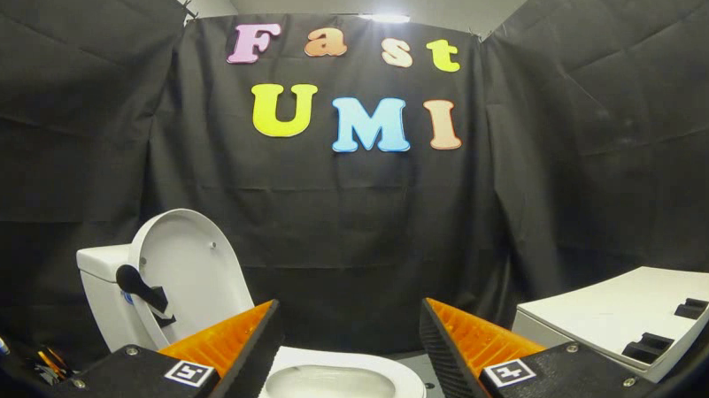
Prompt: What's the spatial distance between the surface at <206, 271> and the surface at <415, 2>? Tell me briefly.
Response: approx 3.36 metres

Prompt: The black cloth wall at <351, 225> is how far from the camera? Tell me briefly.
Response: Estimated at 1.22 metres.

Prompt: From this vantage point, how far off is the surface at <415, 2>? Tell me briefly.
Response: Estimated at 2.41 metres.

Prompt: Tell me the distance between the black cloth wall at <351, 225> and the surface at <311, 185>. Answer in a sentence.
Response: I'd say 0.26 metres.

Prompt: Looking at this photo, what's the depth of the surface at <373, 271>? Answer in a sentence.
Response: The depth is 1.19 metres.

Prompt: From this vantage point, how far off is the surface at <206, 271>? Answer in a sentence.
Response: The depth is 0.56 metres.

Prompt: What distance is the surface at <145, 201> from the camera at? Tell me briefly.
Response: About 1.09 metres.

